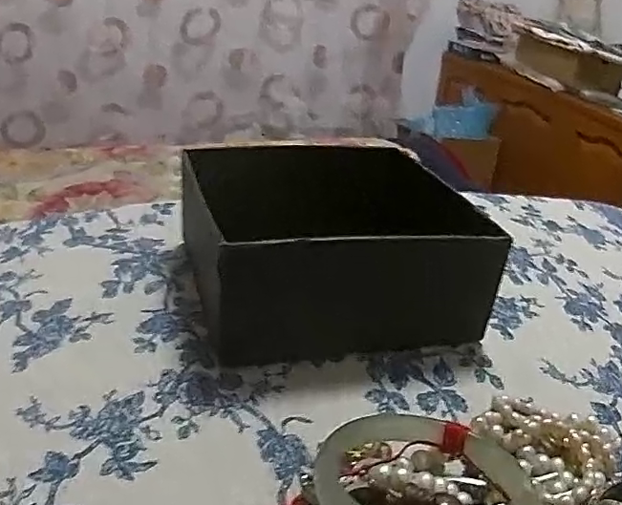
(1) Distance from camera: which is greater, the surface at 242,417 or the surface at 117,210?
Solution: the surface at 117,210
(2) which of the surface at 375,178 and the surface at 182,409 does the camera see from farther away
Solution: the surface at 375,178
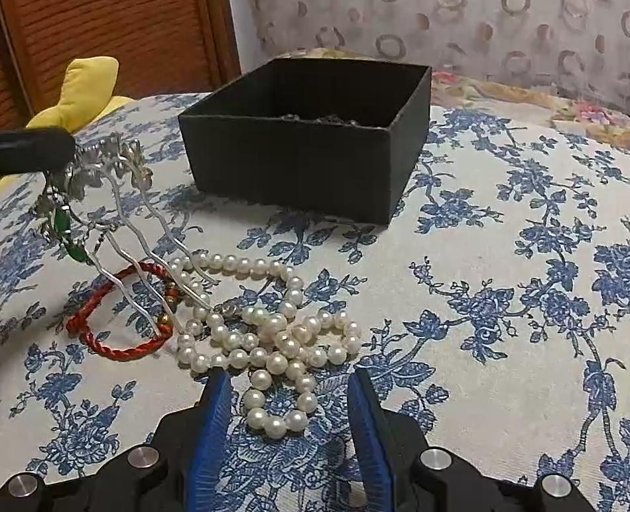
(3) Distance from camera: which is greater, the surface at 171,235 or the surface at 556,404?
Solution: the surface at 171,235
(4) which of the surface at 362,99 and the surface at 274,489 does the camera see from farther away
Solution: the surface at 362,99
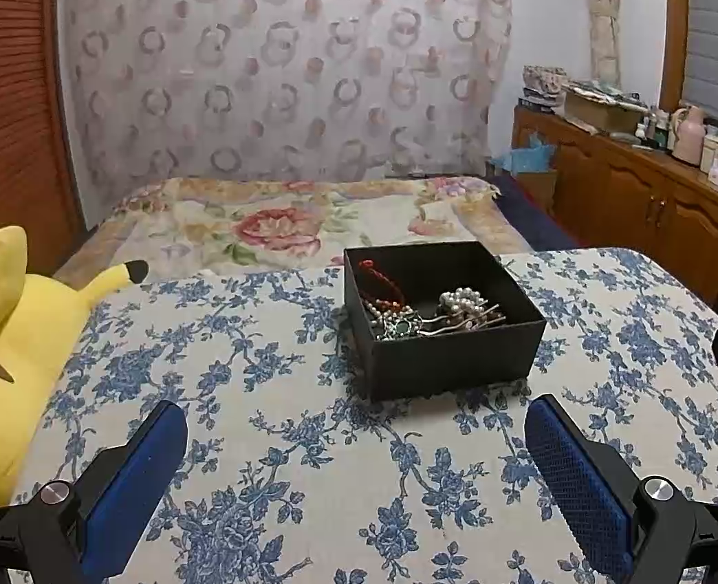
(5) Distance from camera: which is greater, the surface at 204,217 or the surface at 538,157?
Solution: the surface at 538,157
(6) which of the surface at 438,169 and the surface at 69,278 does the camera see from farther away
Solution: the surface at 438,169
